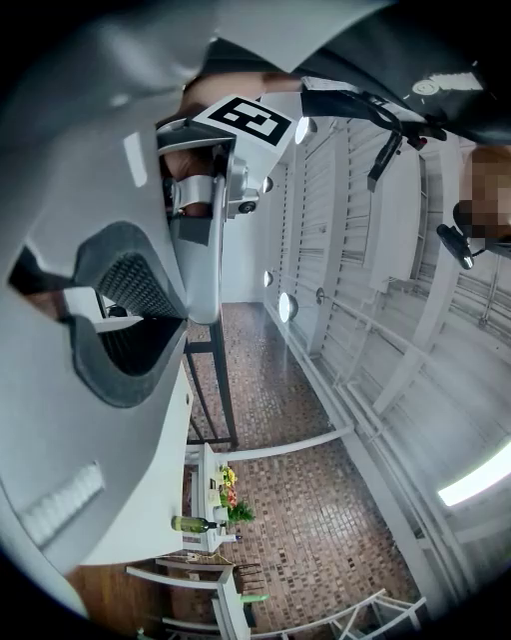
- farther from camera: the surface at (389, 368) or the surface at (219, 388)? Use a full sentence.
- Of the surface at (389, 368) and the surface at (219, 388), the more remote from the camera is the surface at (389, 368).
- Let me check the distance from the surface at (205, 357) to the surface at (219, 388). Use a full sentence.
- The Euclidean distance from the surface at (205, 357) to the surface at (219, 388) measures 2.10 meters.
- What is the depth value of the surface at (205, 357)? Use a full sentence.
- The distance between the lens and the surface at (205, 357) is 3.00 meters.
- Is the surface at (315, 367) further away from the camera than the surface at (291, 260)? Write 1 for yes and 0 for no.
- 0
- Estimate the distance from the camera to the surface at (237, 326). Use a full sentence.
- From the viewpoint of this photo, the surface at (237, 326) is 4.28 meters away.
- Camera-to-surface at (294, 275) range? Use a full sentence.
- The surface at (294, 275) has a depth from the camera of 4.16 meters.
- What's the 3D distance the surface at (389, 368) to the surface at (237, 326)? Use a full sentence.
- The surface at (389, 368) and the surface at (237, 326) sit about 3.60 meters from each other.
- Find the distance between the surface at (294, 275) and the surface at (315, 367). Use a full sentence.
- A straight line from the surface at (294, 275) to the surface at (315, 367) would be 2.64 meters long.
